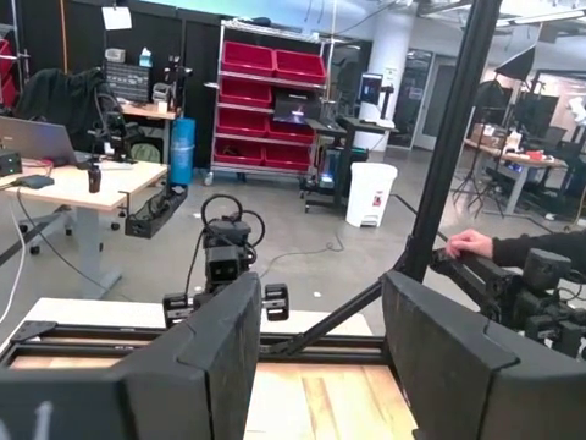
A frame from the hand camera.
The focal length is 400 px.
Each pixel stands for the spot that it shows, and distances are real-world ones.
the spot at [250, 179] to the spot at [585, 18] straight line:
14.4 feet.
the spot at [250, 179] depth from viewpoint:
16.9 feet.
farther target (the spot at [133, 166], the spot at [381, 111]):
The spot at [381, 111].
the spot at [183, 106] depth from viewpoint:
14.9 feet.
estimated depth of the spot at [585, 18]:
15.2 feet.
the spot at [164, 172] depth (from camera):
7.1 feet.
